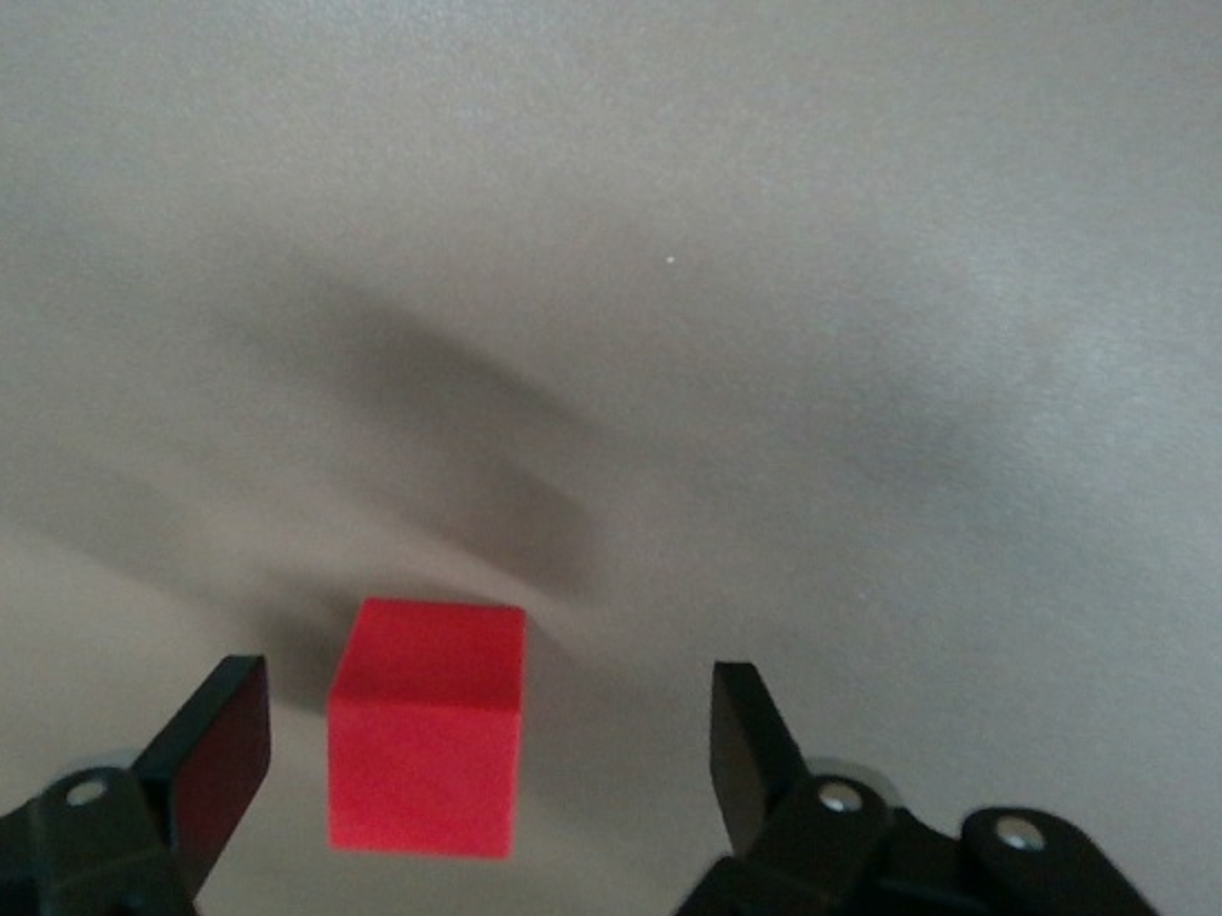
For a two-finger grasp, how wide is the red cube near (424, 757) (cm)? 3.4 cm
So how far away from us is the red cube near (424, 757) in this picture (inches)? 5.9 in
